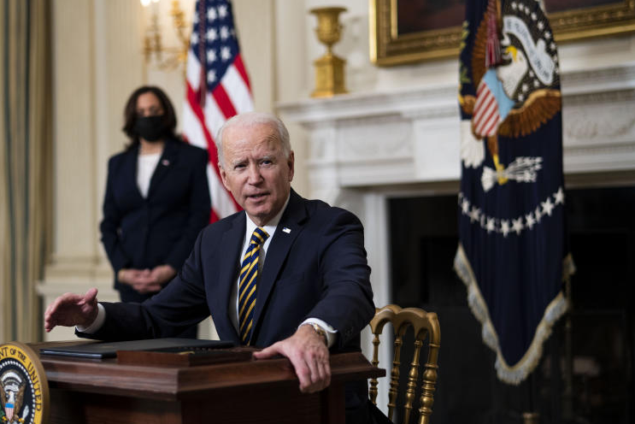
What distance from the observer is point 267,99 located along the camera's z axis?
21.9 ft

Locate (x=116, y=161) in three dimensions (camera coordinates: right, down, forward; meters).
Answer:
(-1.06, -0.27, 5.43)

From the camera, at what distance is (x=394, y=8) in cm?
602

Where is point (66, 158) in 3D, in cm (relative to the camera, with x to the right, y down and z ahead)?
(-193, -41, 791)

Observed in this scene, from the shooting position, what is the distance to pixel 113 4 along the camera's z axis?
755 centimetres

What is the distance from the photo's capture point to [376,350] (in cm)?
291

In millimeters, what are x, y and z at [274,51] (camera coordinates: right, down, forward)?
(-277, -1038, 6678)

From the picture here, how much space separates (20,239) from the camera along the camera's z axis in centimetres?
824

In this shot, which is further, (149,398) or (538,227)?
(538,227)

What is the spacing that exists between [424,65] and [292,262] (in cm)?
374

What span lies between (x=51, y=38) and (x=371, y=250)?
11.1 feet

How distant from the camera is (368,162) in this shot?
19.7 ft

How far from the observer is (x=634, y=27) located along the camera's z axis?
5090mm

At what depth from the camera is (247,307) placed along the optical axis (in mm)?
2443

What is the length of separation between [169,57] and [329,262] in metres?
5.19

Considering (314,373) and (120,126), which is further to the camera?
(120,126)

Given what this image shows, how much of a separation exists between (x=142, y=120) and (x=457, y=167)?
1699mm

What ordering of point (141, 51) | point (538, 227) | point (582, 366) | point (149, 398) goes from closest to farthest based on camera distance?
1. point (149, 398)
2. point (538, 227)
3. point (582, 366)
4. point (141, 51)

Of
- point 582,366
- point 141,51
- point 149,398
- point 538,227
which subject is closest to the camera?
point 149,398

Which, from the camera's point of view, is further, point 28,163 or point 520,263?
point 28,163

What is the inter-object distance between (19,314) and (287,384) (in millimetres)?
6719

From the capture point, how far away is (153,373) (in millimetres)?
1758

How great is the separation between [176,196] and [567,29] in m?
2.18
